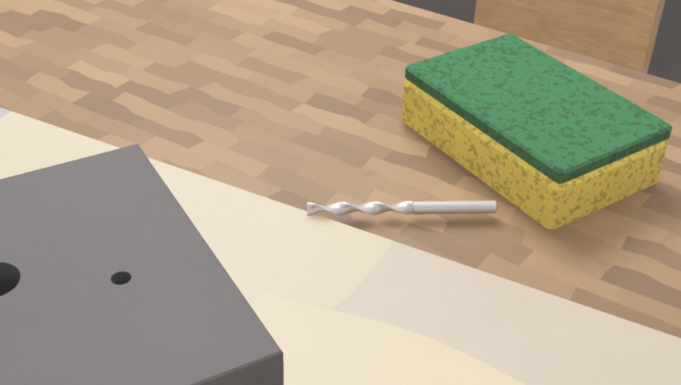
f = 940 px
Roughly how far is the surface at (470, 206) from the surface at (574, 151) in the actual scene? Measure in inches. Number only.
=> 1.6
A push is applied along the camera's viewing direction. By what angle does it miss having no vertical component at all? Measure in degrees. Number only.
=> 36
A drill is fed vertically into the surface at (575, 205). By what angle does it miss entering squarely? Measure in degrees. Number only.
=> 90
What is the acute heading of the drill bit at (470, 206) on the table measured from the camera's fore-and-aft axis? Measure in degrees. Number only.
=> 86
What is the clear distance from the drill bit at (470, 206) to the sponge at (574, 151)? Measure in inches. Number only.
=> 0.3
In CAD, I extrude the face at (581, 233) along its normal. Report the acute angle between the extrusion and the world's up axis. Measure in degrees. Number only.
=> 0
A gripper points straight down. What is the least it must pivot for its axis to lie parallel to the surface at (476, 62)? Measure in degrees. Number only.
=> 90
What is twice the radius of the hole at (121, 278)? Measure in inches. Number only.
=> 0.2
